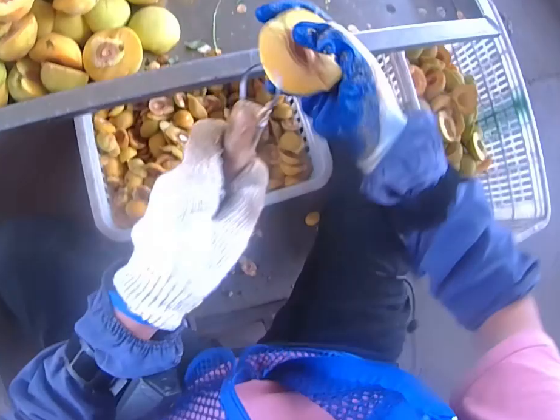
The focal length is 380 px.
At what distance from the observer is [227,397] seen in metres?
0.239

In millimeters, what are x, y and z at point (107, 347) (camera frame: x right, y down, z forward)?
(-110, 99, 225)

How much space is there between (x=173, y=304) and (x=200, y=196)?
74 millimetres

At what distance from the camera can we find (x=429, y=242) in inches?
12.86

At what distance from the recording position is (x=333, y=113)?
29.2 cm

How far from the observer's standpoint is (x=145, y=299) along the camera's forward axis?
23.0 centimetres

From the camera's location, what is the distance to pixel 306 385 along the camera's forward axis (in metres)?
0.270

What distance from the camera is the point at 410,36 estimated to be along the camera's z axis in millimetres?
409

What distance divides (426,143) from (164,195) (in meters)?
0.195

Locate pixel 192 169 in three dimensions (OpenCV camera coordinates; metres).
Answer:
(-0.055, -0.025, 0.231)

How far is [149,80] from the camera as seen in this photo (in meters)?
0.334

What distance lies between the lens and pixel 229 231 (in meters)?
0.238

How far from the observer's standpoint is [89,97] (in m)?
0.321

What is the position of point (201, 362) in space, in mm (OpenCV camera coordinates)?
(-76, 171, 384)
